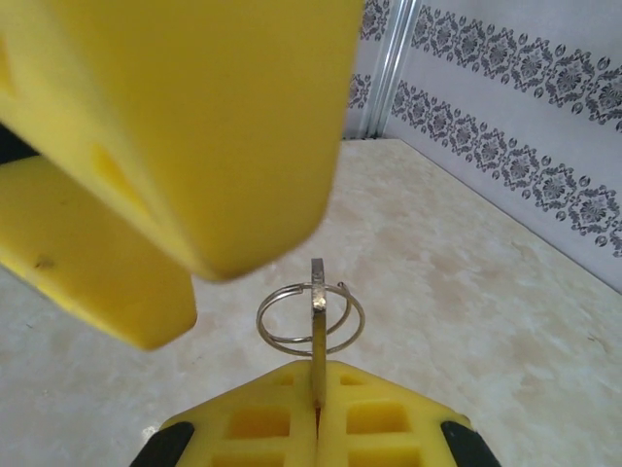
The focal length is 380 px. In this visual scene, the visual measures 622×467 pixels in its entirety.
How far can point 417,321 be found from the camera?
1.264 ft

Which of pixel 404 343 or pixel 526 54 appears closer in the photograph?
pixel 404 343

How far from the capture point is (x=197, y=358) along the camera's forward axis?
1.019 feet

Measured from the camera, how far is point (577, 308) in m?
0.443

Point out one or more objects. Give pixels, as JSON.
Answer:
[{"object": "key", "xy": [317, 292]}]

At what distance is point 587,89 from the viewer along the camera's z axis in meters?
0.488

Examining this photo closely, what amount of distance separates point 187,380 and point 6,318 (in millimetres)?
161

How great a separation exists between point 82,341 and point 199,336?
0.300ft

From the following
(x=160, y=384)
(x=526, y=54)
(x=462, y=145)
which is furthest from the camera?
(x=462, y=145)

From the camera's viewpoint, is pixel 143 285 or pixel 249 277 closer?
pixel 143 285

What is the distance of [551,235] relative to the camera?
552mm

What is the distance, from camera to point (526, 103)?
1.829 ft

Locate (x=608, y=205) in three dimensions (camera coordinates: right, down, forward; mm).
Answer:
(382, -41, 485)

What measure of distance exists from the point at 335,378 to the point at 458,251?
1.497 ft

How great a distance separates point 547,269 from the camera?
49.7 cm

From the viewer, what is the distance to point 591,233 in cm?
50.6

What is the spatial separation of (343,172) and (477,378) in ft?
1.244

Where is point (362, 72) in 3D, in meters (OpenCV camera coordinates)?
(0.102, -0.330, 0.762)
